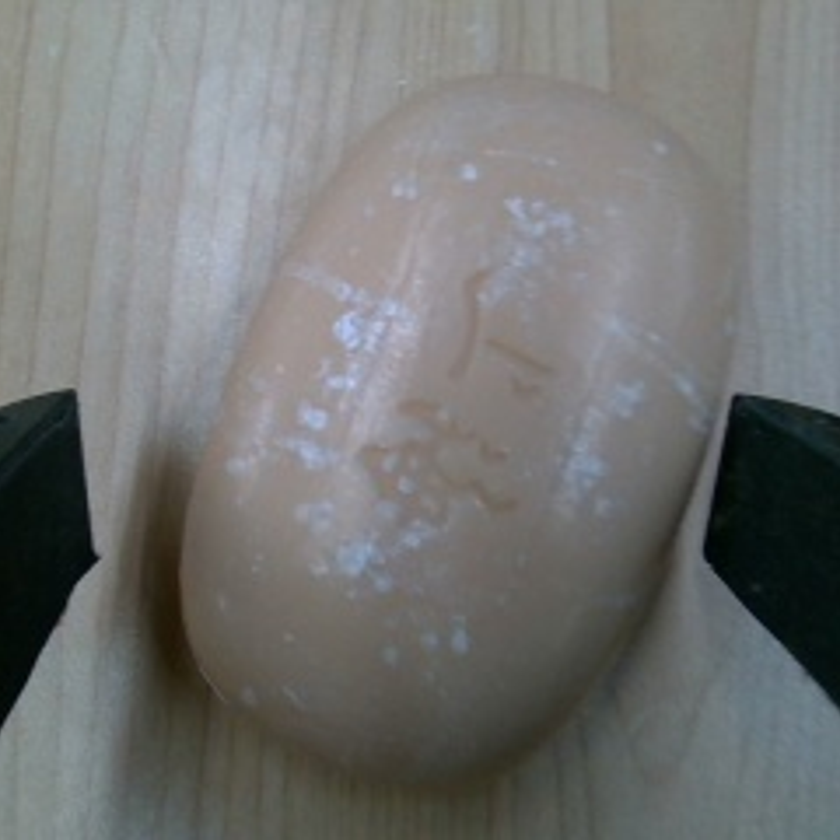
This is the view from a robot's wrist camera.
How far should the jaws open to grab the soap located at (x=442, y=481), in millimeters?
56

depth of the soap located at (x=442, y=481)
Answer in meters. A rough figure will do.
0.08

